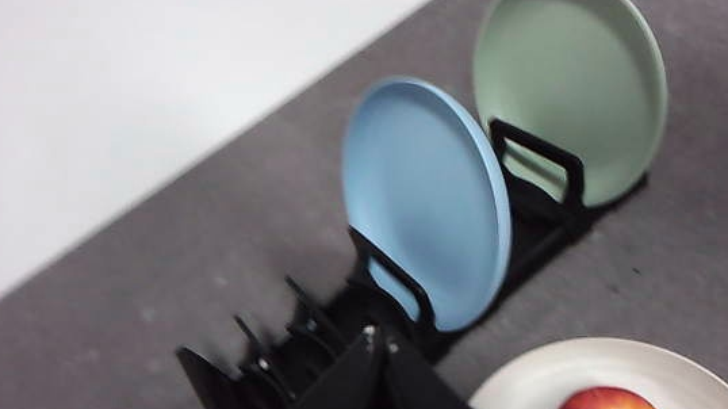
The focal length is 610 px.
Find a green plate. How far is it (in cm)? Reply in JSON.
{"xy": [567, 60], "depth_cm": 51.6}
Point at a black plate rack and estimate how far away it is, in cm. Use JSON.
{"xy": [279, 371], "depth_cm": 51.5}
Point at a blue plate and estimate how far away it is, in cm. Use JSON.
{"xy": [422, 176], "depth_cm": 49.6}
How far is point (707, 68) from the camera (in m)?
0.623
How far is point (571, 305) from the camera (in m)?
0.496
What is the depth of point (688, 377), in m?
0.407
